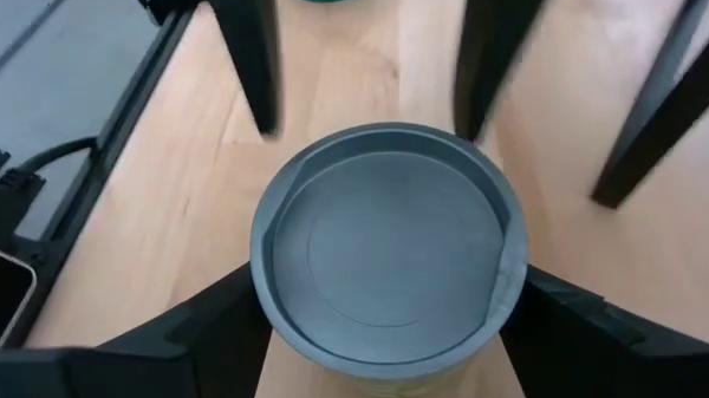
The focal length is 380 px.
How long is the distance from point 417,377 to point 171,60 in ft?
0.829

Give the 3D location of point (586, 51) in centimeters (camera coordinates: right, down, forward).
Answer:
(12.5, -7.9, 20.7)

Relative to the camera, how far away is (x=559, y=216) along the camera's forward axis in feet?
0.505

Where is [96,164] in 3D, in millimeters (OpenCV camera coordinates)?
(-138, -18, 202)

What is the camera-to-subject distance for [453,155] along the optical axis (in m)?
0.098

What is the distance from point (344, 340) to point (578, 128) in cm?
15.6

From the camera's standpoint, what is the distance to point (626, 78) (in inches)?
7.54

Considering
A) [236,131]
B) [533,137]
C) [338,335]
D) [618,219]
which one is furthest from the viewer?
[236,131]

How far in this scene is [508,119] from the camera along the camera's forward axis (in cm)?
18.6

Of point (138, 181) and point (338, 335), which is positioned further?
point (138, 181)

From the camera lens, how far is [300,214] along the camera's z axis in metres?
0.099

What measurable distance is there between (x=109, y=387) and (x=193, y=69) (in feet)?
0.780

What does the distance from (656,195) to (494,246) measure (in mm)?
109

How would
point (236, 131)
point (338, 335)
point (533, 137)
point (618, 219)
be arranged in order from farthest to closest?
point (236, 131), point (533, 137), point (618, 219), point (338, 335)

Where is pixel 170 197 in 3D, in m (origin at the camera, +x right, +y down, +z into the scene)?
(-0.089, -0.001, 0.184)

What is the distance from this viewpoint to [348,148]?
104 mm

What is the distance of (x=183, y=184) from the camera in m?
0.187

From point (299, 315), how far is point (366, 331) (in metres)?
0.015

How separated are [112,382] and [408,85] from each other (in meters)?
0.194

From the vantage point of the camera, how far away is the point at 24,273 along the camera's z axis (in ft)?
0.507

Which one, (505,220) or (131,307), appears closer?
(505,220)

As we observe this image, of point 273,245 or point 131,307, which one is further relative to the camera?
point 131,307

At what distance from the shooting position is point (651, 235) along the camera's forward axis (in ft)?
0.474
